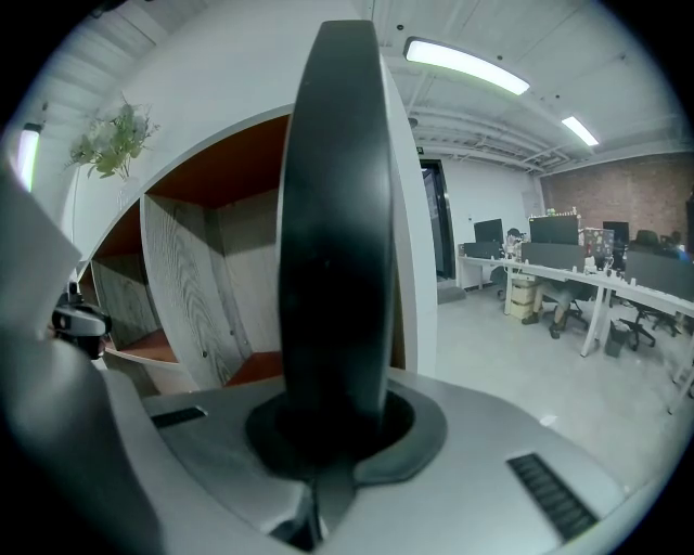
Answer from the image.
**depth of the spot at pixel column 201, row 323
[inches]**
6.7 in

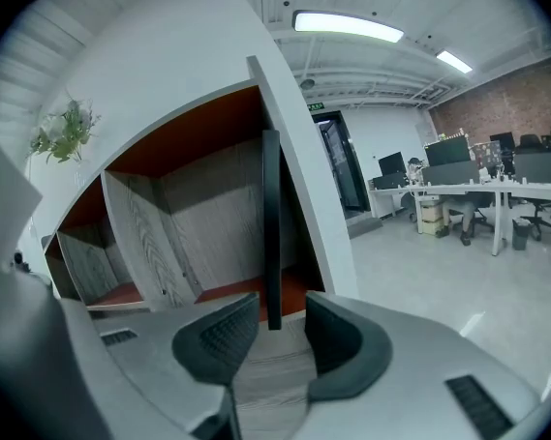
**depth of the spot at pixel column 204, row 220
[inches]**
10.8 in

